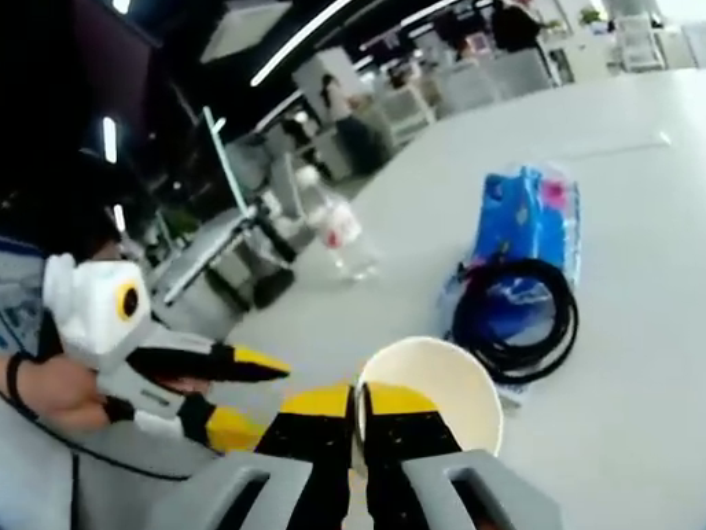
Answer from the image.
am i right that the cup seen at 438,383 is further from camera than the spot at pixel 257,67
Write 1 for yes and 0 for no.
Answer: 0
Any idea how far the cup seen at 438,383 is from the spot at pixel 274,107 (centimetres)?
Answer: 465.6
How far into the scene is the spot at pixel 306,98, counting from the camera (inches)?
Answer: 141.6
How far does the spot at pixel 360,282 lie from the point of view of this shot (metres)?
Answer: 0.422
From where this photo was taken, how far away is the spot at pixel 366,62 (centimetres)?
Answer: 308.3
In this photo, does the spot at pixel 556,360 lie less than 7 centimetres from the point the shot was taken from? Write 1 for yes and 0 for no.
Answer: 0
